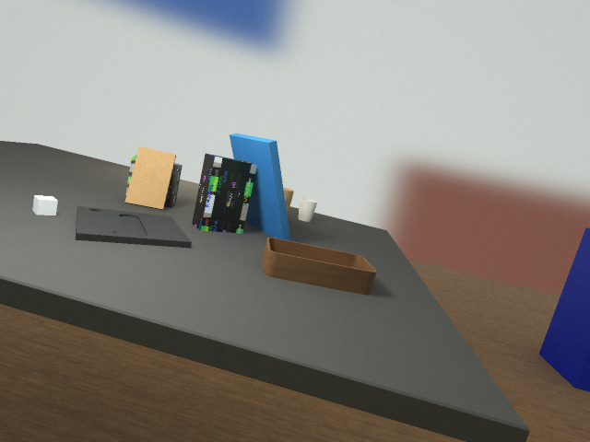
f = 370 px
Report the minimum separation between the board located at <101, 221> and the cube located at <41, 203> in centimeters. 2.9cm
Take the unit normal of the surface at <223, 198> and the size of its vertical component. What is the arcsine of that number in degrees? 0°
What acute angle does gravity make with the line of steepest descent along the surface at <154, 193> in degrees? 22°
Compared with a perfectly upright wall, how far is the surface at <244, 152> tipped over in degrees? 24°
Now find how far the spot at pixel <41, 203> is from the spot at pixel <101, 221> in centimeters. 9.6cm
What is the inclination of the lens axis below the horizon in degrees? 9°
